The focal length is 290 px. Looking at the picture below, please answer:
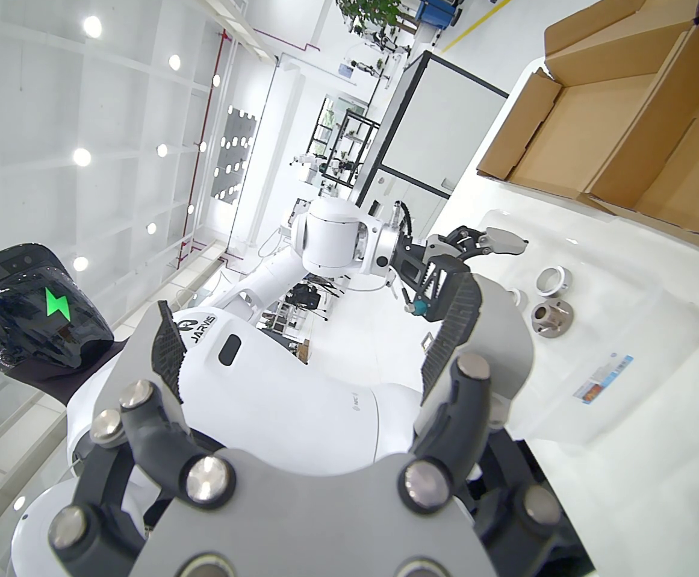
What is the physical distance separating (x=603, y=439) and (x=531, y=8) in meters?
3.21

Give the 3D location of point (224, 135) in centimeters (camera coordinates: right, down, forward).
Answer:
(-268.7, -323.2, 579.6)

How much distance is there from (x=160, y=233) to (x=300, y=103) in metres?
3.87

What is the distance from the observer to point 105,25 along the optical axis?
9.284 ft

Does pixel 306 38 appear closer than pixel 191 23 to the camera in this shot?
No

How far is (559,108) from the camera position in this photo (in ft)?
1.84

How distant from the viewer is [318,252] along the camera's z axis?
40.5 centimetres

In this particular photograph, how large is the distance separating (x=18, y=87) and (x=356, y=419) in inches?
168.48

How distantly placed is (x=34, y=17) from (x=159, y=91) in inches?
80.37

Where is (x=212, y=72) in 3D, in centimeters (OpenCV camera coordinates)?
(-268.1, -420.1, 520.6)

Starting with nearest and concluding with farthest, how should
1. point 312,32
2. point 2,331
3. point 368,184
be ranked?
point 2,331, point 368,184, point 312,32

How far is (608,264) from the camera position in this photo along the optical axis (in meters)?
0.37

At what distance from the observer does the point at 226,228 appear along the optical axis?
20.946ft

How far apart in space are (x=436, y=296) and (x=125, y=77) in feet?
17.06

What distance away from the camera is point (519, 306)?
47.2 cm

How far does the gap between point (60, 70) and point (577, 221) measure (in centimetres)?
462.6

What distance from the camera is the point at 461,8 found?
3.81m

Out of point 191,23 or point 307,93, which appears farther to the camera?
point 307,93

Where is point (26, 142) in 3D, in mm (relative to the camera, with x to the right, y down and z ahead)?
(-3402, -1547, 2514)

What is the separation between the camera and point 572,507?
12.24 inches

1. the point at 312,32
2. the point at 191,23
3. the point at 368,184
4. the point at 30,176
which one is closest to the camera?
the point at 368,184

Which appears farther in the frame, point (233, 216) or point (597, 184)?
point (233, 216)

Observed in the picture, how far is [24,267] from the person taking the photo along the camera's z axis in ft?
1.27
